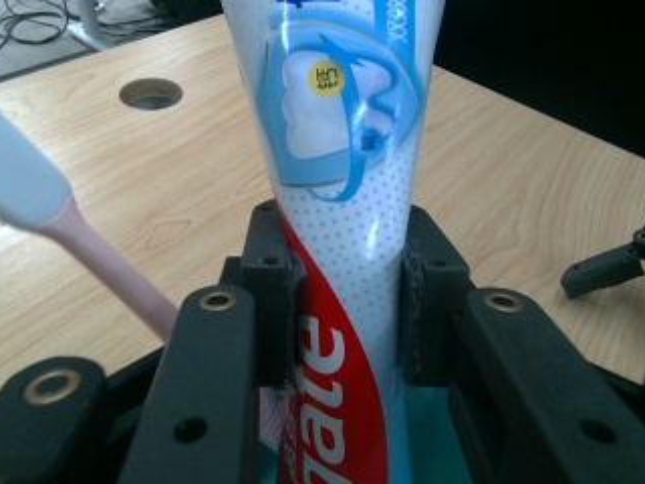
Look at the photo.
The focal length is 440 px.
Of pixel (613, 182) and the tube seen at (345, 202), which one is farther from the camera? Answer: Pixel (613, 182)
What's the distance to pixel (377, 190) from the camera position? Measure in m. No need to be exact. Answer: Roughly 0.08m
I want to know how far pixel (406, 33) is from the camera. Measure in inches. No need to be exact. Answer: Roughly 3in
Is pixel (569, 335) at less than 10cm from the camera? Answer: No
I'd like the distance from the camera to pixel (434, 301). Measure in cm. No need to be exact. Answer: Roughly 8cm
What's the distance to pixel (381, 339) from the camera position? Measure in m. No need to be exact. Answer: Roughly 0.09m
